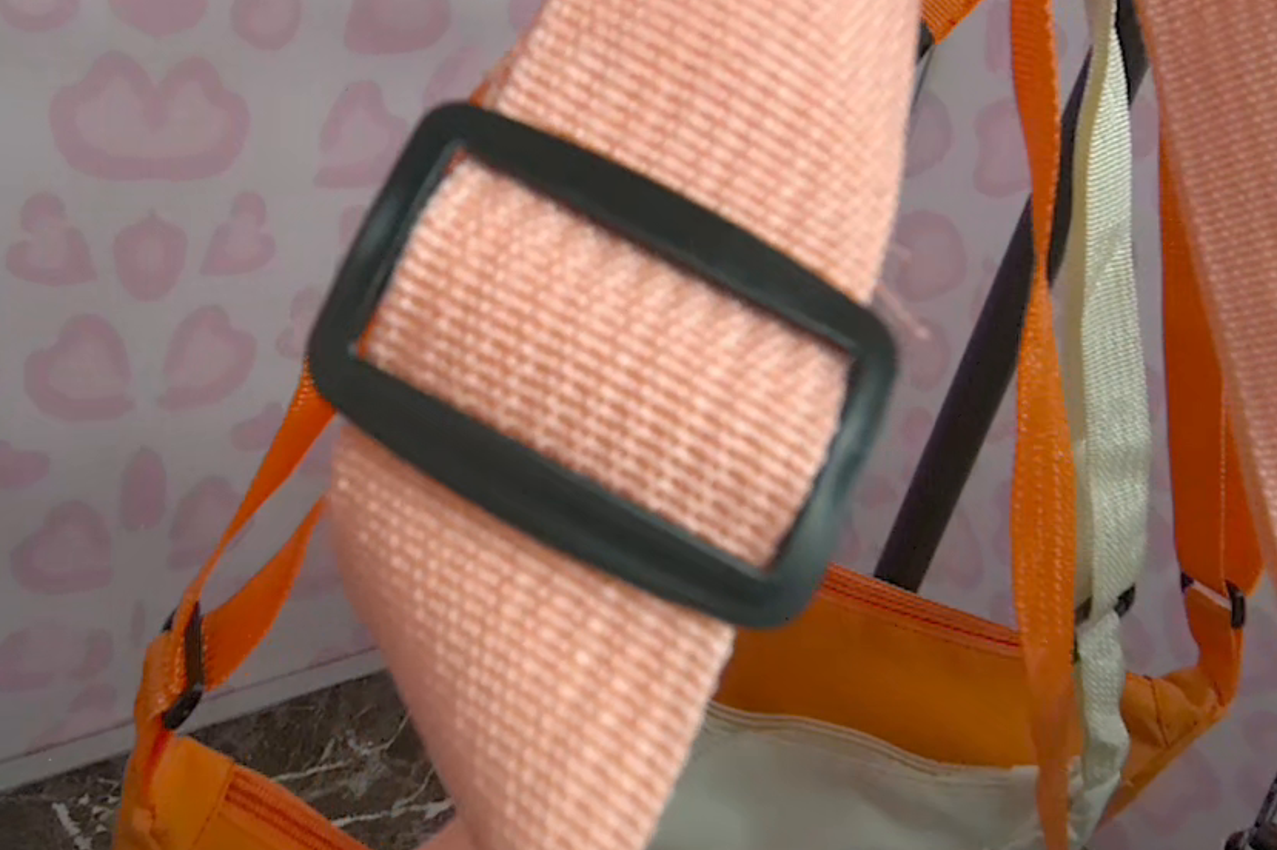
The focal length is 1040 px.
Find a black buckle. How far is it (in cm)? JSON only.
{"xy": [467, 456], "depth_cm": 7.8}
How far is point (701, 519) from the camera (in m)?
0.074
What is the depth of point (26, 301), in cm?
54.2
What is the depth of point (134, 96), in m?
0.532
